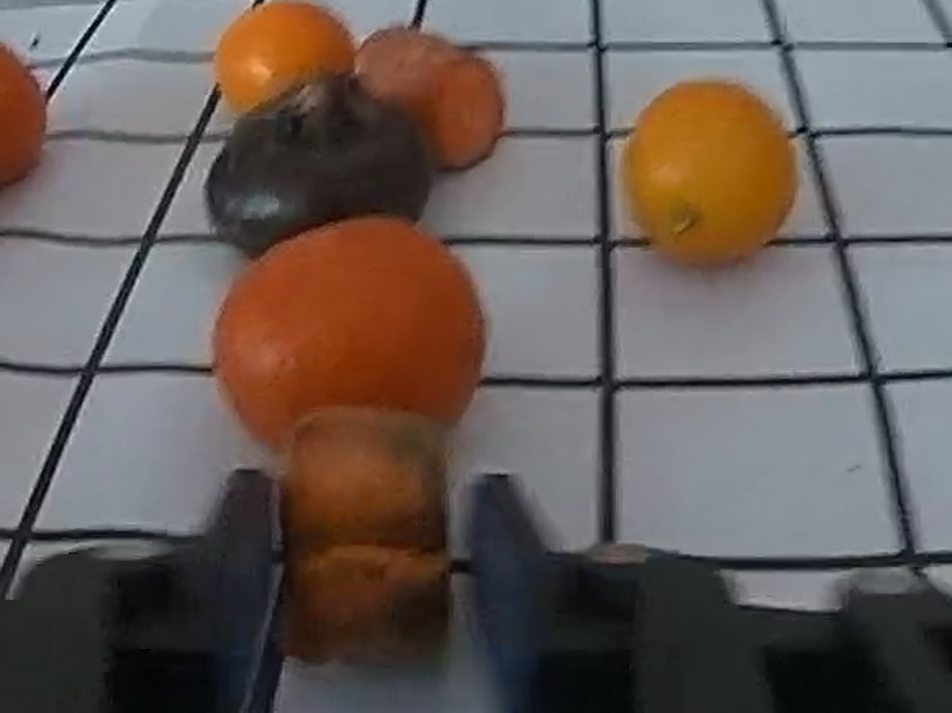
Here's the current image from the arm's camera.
The true width of the small round orange fruit at <708, 159> is 1.3 inches.
The z-distance from the camera to the small round orange fruit at <708, 159> is 8.4 inches.
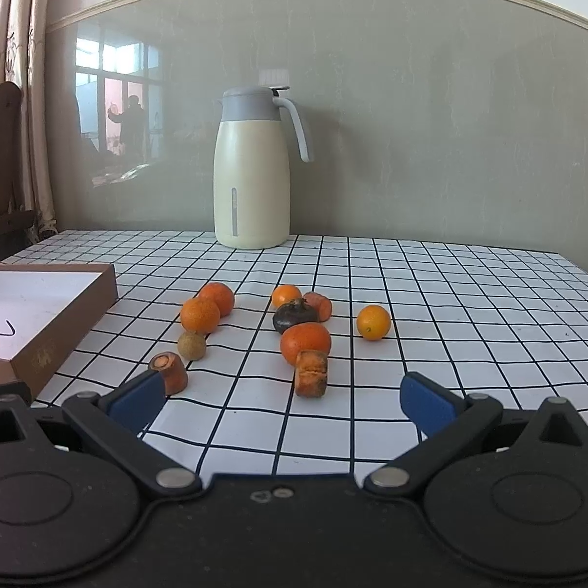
The z-distance from the camera to the cream thermos jug is 21.5 inches.
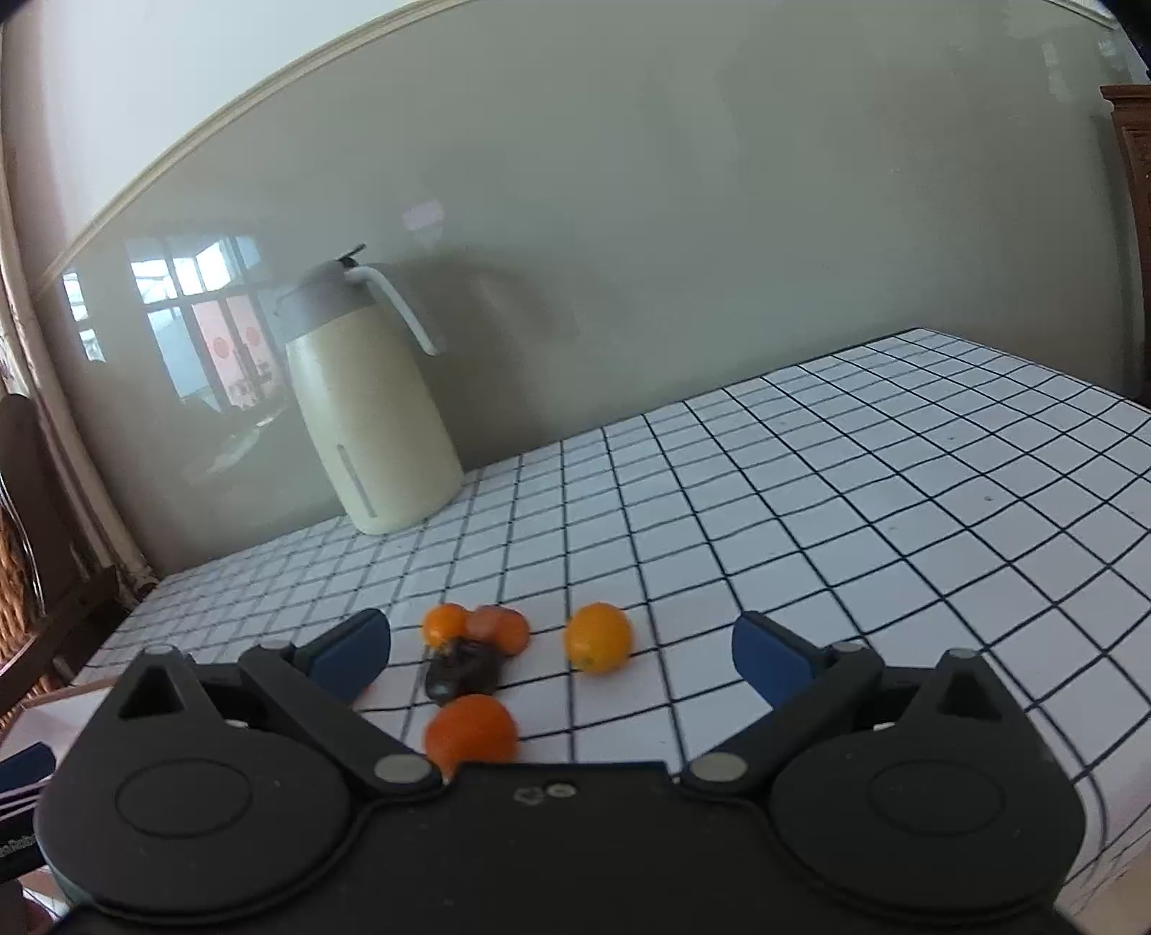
The z-distance from the camera to the small round orange fruit at <597, 634> is 9.7 inches.
